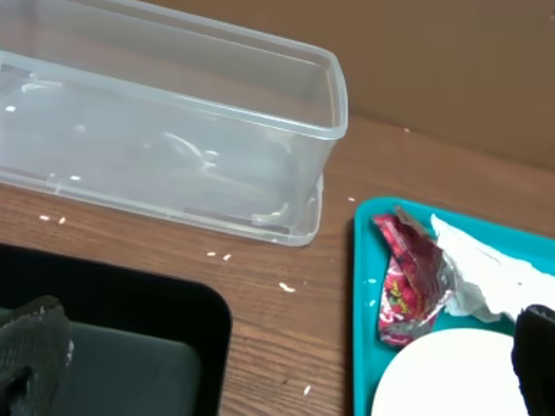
**From the fingertips, how far forward (along the gripper axis) is the red wrapper at (409,279) in cm? A rough figure will do.**
20 centimeters

**I need to line up with the red wrapper at (409,279). How far sideways in cm? A rough figure will do.**
right: 8 centimeters

